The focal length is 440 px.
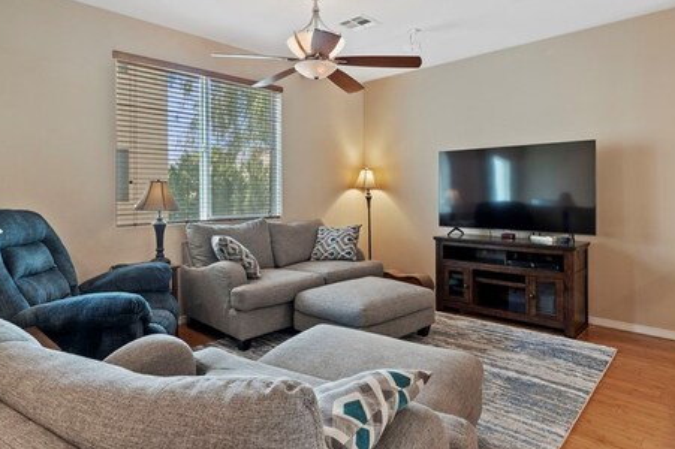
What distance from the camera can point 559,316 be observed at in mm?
3754

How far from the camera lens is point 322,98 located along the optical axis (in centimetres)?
507

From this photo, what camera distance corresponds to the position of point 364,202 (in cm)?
573

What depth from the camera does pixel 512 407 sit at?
8.19ft

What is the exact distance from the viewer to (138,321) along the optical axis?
2113 mm

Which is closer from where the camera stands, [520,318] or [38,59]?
[38,59]

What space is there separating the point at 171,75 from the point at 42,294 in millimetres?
2145

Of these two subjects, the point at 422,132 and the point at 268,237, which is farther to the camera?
the point at 422,132

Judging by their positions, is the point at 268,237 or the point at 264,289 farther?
the point at 268,237

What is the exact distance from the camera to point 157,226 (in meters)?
3.45

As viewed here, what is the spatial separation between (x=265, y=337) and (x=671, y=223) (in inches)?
132

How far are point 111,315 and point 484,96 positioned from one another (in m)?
4.03

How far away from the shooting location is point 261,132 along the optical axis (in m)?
4.48

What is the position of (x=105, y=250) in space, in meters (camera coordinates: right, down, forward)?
(-1.85, 0.20, 3.38)

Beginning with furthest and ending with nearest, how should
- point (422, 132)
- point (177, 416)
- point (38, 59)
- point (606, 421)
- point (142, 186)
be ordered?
point (422, 132) > point (142, 186) > point (38, 59) > point (606, 421) > point (177, 416)

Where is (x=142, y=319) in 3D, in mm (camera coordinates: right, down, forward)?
(-973, 468, 2152)

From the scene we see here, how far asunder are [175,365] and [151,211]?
2391 mm

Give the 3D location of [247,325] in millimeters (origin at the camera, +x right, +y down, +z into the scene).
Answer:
(-667, 732, 3223)

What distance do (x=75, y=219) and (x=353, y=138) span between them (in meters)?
3.37

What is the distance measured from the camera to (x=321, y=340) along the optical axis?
2206mm

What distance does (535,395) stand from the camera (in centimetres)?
264

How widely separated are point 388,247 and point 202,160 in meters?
2.58

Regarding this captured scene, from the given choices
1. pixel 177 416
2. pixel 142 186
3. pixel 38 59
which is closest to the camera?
pixel 177 416
